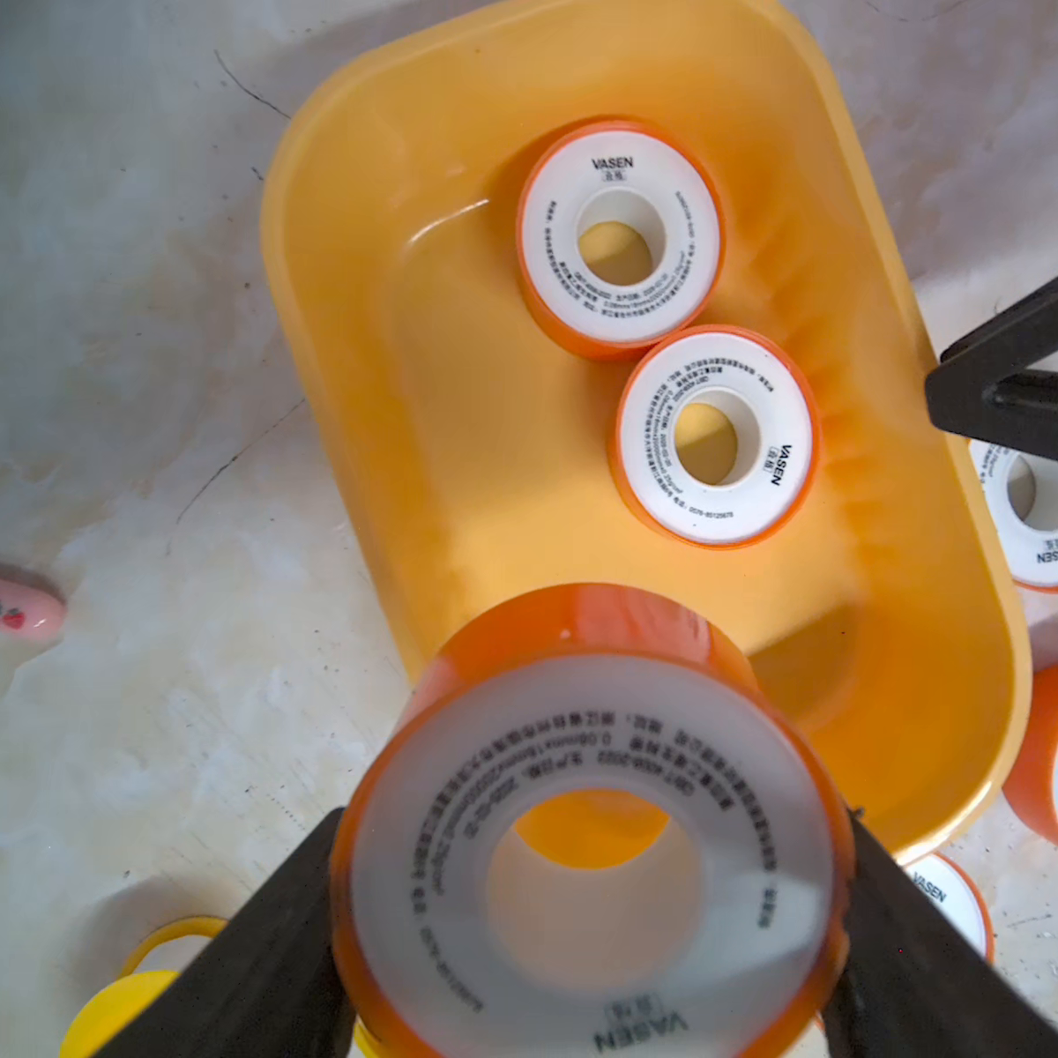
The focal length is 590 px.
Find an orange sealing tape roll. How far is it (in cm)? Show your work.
Location: (746, 887)
Edges: (342, 821), (848, 821)
Apparent span = 848 - 342 = 506 px
True span ≈ 6.0 cm
Distance = focal length · true span / apparent span = 590 · 6.0 / 506 = 7.0 cm
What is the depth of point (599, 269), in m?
0.217
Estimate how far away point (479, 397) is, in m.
0.214
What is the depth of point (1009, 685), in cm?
16.7
